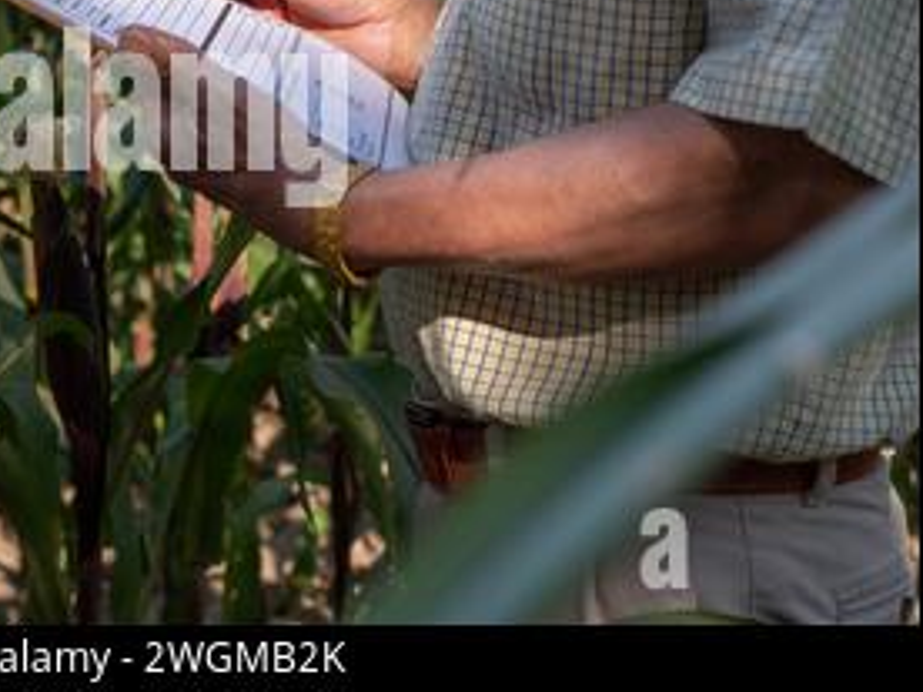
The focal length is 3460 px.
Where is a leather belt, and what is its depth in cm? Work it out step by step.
Pixel: (734, 476)
Opposite edges: (413, 442), (867, 476)
Size in pixels = √((867 - 413)² + (476 - 442)²) = 455 px
True size ≈ 24.1 cm
Distance = focal length × true size / size in pixels = 3460 × 24.1 / 455 = 183.3 cm
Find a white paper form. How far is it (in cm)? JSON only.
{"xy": [158, 1], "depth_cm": 184.8}
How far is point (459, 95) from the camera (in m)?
1.810
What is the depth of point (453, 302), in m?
1.802
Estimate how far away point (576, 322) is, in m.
1.766
